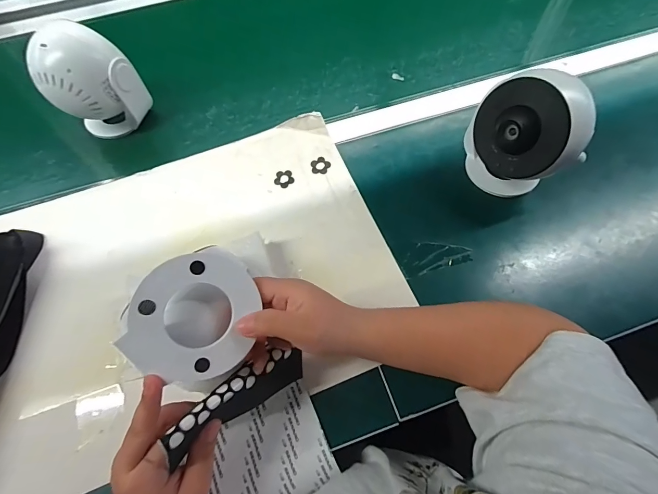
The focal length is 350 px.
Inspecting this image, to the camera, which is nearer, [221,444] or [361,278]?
[221,444]

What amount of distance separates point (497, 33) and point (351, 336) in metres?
0.593

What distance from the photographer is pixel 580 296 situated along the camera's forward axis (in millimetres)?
389

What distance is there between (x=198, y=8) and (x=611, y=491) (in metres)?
0.899

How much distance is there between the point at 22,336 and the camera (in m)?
0.374

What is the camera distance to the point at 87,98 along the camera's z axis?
43.7cm

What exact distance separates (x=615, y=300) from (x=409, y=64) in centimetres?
43.6

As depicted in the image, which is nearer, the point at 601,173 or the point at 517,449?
the point at 517,449

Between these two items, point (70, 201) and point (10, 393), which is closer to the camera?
point (10, 393)

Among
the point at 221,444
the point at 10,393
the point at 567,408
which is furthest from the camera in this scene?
the point at 10,393

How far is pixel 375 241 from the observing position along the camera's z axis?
1.371 feet

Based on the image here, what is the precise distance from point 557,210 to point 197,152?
1.579ft

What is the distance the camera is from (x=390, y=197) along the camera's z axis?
44.6 cm

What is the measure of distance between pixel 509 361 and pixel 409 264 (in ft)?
0.495

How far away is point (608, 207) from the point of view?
17.12 inches

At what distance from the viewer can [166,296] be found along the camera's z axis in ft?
0.814

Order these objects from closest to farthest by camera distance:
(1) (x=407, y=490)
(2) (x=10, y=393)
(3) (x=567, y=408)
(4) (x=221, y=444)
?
1. (3) (x=567, y=408)
2. (1) (x=407, y=490)
3. (4) (x=221, y=444)
4. (2) (x=10, y=393)

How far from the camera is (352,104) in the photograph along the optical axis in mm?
517

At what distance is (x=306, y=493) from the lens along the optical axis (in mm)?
326

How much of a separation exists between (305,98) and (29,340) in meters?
0.461

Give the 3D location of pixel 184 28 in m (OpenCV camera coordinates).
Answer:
(-0.295, -0.443, 0.705)

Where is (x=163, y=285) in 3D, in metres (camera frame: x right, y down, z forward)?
(-0.118, 0.027, 0.246)

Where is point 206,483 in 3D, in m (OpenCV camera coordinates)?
(-0.094, 0.182, 0.267)
